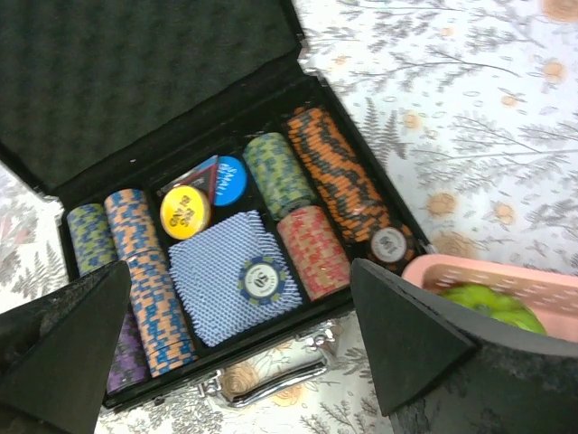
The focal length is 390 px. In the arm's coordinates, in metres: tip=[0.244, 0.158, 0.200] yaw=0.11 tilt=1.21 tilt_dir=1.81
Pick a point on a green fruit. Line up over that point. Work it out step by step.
Green fruit: pixel (499, 306)
Spot straight below the gripper: (311, 308)
Error right in the picture ≈ 0.119 m
Error up in the picture ≈ -0.006 m
Picture right, in the arm's axes = (cos(yaw), sin(yaw)) = (cos(0.11), sin(0.11)) = (0.994, 0.110)
Picture up, in the arm's axes = (-sin(yaw), cos(yaw)) = (-0.110, 0.994)
Move = error right * picture right + error up * picture up = 0.119 * (0.994, 0.110) + (-0.006) * (-0.110, 0.994) = (0.119, 0.007) m
Goal = tip + move = (0.244, 0.158) + (0.119, 0.007) = (0.363, 0.165) m
Length of the move = sqrt(0.119^2 + 0.007^2) = 0.119 m
Lined up already (within 0.02 m)? 0.119 >= 0.02, so no
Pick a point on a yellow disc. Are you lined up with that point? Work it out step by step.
Yellow disc: pixel (185, 208)
Spot straight below the gripper: (311, 308)
Error right in the picture ≈ -0.113 m
Error up in the picture ≈ 0.096 m
Picture right, in the arm's axes = (cos(yaw), sin(yaw)) = (cos(0.11), sin(0.11)) = (0.994, 0.110)
Picture up, in the arm's axes = (-sin(yaw), cos(yaw)) = (-0.110, 0.994)
Move = error right * picture right + error up * picture up = -0.113 * (0.994, 0.110) + 0.096 * (-0.110, 0.994) = (-0.123, 0.083) m
Goal = tip + move = (0.244, 0.158) + (-0.123, 0.083) = (0.121, 0.241) m
Length of the move = sqrt((-0.123)^2 + 0.083^2) = 0.148 m
Lined up (within 0.02 m)? 0.148 >= 0.02, so no
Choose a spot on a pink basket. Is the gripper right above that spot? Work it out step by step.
Pink basket: pixel (573, 303)
Spot straight below the gripper: (311, 308)
Error right in the picture ≈ 0.163 m
Error up in the picture ≈ -0.004 m
Picture right, in the arm's axes = (cos(yaw), sin(yaw)) = (cos(0.11), sin(0.11)) = (0.994, 0.110)
Picture up, in the arm's axes = (-sin(yaw), cos(yaw)) = (-0.110, 0.994)
Move = error right * picture right + error up * picture up = 0.163 * (0.994, 0.110) + (-0.004) * (-0.110, 0.994) = (0.162, 0.014) m
Goal = tip + move = (0.244, 0.158) + (0.162, 0.014) = (0.406, 0.172) m
Length of the move = sqrt(0.162^2 + 0.014^2) = 0.163 m
Lined up (within 0.02 m)? 0.163 >= 0.02, so no
